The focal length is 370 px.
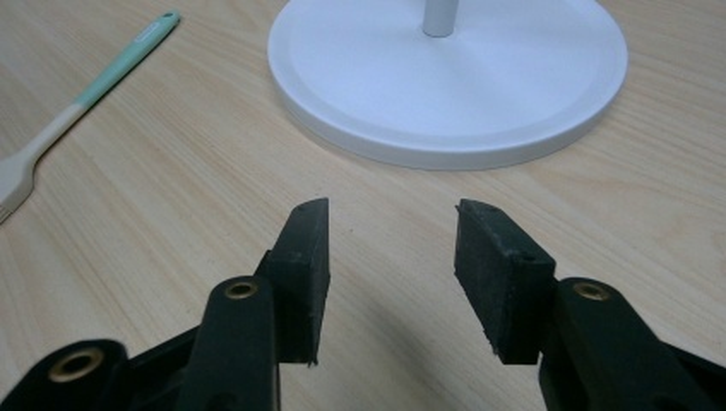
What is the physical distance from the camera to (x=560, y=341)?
65mm

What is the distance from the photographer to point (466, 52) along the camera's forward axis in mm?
213

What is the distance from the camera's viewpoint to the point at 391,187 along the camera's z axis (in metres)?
0.172

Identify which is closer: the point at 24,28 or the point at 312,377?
the point at 312,377

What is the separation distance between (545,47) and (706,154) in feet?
0.315

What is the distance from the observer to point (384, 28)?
0.760 ft

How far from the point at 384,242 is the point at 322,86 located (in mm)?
97

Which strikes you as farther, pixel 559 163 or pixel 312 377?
pixel 559 163

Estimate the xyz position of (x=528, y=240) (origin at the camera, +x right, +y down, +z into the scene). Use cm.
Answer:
(3.4, 0.7, 7.7)

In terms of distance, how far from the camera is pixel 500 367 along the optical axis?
126mm

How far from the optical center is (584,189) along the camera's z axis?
6.57 inches

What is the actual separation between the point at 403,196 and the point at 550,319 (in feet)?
0.339

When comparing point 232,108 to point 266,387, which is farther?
point 232,108

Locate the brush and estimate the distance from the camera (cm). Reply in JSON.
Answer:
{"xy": [95, 84], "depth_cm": 21.9}

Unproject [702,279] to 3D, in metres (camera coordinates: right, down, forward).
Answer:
(0.129, 0.028, 0.140)

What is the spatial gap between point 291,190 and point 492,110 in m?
0.105

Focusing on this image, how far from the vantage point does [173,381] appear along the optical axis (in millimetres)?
63

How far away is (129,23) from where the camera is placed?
27.0cm
